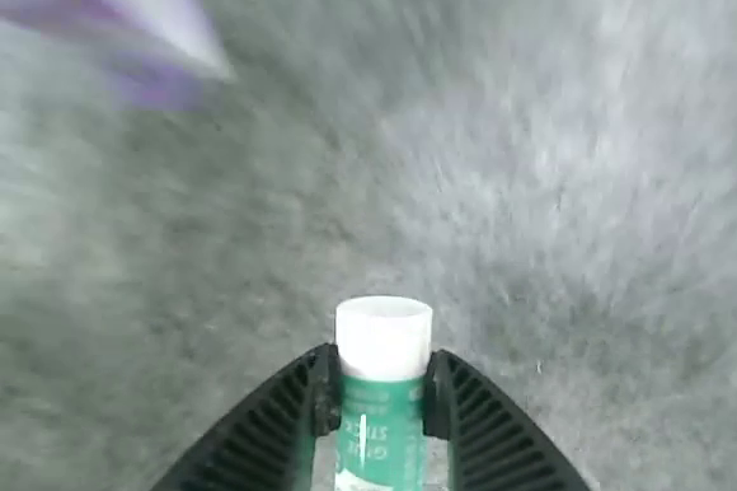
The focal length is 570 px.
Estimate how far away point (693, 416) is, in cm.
19.2
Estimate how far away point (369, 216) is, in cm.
18.7
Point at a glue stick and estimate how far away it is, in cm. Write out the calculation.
Position in the image: (381, 336)
Endpoints: (338, 437), (422, 438)
Size in the image = √((422 - 338)² + (438 - 437)²) = 84 px
Actual size ≈ 1.8 cm
Distance from the camera = focal length × actual size / size in the image = 570 × 1.8 / 84 = 12.2 cm
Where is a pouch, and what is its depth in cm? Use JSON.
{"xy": [140, 31], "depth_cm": 18.0}
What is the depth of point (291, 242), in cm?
18.7
